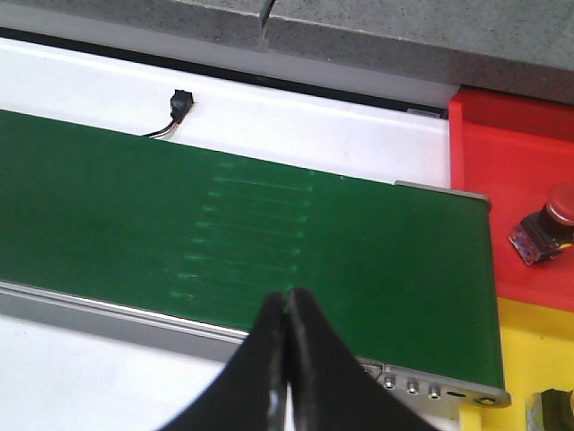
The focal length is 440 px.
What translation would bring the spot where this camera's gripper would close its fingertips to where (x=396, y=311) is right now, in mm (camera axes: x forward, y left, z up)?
(184, -73, -40)

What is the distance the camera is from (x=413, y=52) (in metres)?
0.451

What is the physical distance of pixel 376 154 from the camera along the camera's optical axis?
478 millimetres

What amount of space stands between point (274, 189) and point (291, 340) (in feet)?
0.876

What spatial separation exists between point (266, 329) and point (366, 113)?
0.458 meters

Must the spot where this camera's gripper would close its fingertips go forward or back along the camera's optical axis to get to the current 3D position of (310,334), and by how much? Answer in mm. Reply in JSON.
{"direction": "back", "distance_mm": 28}

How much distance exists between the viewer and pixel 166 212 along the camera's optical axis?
0.336m

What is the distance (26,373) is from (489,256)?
0.353 meters

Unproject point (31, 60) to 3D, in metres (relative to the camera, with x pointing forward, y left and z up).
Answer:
(0.538, 0.305, 0.174)

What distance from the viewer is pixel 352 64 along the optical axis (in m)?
0.476

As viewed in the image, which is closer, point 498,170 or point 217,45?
point 498,170

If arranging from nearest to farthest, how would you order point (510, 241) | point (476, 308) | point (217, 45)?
point (476, 308)
point (510, 241)
point (217, 45)

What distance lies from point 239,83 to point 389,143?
193mm

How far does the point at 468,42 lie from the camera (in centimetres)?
44.6

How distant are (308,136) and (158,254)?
0.781 ft

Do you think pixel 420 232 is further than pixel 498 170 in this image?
No

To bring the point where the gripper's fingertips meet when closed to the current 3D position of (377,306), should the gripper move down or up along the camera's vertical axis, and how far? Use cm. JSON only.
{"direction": "down", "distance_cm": 3.7}

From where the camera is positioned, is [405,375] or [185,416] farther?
[405,375]

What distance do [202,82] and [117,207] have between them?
24.9 cm

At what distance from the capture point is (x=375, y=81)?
0.505 m

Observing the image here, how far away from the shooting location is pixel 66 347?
342 mm

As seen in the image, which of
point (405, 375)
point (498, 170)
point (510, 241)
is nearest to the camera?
point (405, 375)

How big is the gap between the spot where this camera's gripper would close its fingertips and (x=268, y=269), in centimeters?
19.7

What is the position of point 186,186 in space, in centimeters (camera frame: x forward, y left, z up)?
(35.1, 7.7, 1.5)

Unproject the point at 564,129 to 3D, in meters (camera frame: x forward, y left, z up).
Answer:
(0.493, -0.310, 0.083)

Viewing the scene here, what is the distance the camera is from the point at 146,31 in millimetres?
512

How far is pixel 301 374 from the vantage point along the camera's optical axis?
78mm
